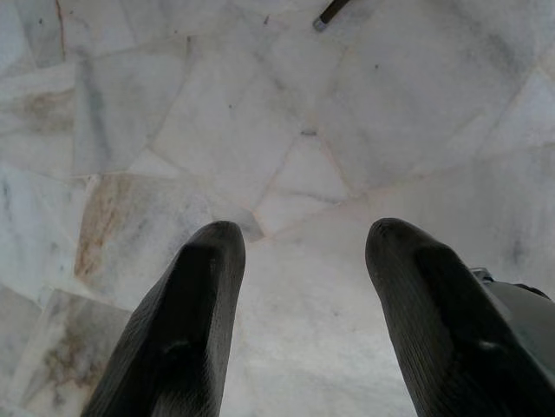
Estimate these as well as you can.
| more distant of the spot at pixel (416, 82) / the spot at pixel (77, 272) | The spot at pixel (77, 272) |
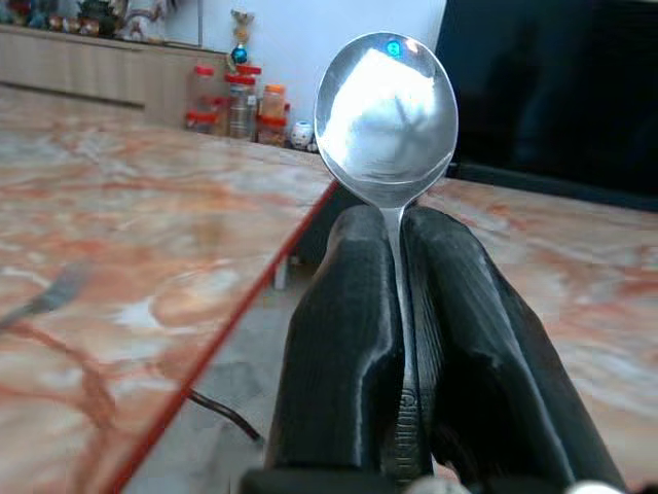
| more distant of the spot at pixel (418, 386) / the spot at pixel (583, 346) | The spot at pixel (583, 346) |
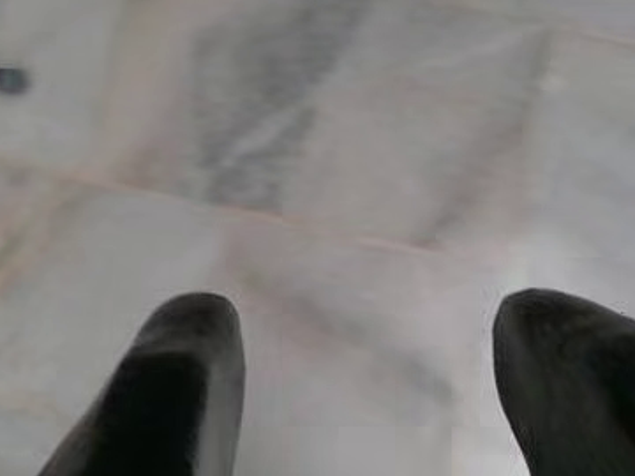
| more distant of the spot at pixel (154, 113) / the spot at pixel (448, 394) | The spot at pixel (154, 113) |
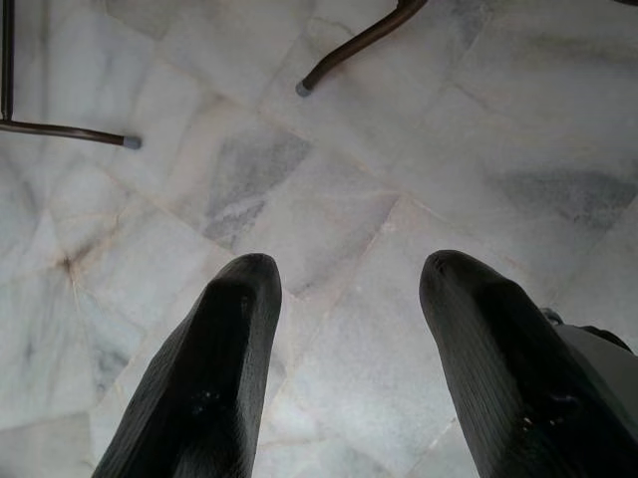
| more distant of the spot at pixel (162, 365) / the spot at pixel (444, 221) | The spot at pixel (444, 221) |
